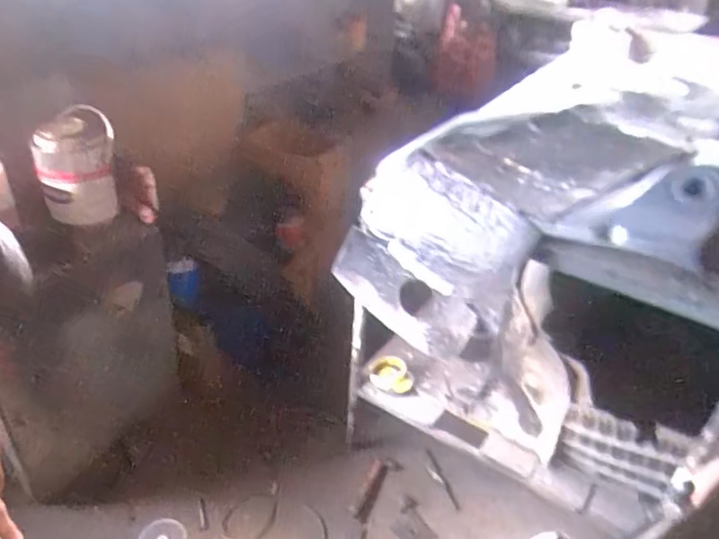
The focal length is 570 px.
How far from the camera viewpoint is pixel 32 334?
4.185ft

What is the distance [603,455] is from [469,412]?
0.287m

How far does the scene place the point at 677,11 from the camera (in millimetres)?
2434

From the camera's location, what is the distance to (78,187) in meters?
1.161

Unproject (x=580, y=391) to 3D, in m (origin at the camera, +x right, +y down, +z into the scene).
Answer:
(0.398, 0.220, 1.054)

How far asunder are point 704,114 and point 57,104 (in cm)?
142.1

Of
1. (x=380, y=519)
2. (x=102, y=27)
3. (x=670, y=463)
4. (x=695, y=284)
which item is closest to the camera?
(x=695, y=284)

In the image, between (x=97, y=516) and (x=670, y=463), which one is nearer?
(x=670, y=463)

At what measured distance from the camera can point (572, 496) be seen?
1.136 meters

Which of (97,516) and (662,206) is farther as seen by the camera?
(97,516)

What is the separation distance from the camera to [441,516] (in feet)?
4.324

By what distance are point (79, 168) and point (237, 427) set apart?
70.5 centimetres

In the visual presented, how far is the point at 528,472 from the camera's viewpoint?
118.4 cm

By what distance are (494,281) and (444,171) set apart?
20.7cm

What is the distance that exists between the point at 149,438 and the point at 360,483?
0.530 m

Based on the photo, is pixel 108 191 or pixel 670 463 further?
pixel 108 191

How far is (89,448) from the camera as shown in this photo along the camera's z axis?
135.3 centimetres

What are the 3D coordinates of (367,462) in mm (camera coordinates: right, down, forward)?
(18, 477, 1414)

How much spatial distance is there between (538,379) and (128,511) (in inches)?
38.63

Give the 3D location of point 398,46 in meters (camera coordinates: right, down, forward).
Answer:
(0.165, -0.949, 2.435)

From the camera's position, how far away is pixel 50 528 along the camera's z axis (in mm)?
1252

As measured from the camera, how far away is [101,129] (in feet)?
3.993

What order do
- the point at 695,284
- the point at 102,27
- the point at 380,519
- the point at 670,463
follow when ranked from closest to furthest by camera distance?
the point at 695,284
the point at 670,463
the point at 102,27
the point at 380,519
